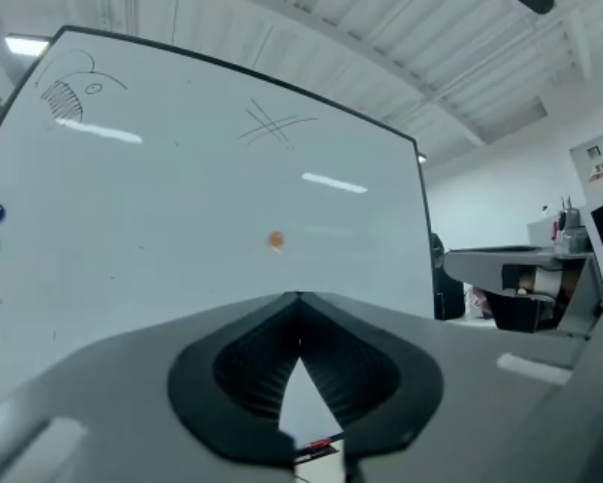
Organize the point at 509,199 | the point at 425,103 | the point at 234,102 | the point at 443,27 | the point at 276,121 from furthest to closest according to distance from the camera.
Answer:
the point at 509,199
the point at 425,103
the point at 443,27
the point at 276,121
the point at 234,102

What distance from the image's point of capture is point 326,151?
0.557 m

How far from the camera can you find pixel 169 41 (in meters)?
1.232

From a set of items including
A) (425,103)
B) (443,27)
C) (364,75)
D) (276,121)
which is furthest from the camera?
(425,103)

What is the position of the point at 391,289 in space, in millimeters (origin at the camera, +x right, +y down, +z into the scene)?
(241, 136, 603)

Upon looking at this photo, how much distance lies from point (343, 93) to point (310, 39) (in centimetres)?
88.4

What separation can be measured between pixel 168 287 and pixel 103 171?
0.791ft

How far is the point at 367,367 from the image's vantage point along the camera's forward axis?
0.075 meters

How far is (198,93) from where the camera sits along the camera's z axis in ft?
1.332

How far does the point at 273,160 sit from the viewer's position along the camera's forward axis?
1.577 feet

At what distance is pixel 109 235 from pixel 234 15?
183.0 cm

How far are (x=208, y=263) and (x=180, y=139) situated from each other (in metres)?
0.252

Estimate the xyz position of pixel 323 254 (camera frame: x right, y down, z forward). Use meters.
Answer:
(0.050, 0.031, 0.517)

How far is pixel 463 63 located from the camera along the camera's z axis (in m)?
1.472

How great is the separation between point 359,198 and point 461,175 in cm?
350.9

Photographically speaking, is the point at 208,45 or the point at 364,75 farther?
the point at 364,75

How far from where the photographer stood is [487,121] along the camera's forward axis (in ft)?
7.464

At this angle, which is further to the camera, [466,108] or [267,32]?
[466,108]

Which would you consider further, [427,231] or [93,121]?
[427,231]

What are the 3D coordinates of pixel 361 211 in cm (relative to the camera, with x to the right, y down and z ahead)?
(15.9, -7.6, 58.5)

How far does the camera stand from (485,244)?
2.808 meters

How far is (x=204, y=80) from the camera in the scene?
16.27 inches

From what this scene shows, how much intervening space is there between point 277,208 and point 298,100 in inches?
12.54
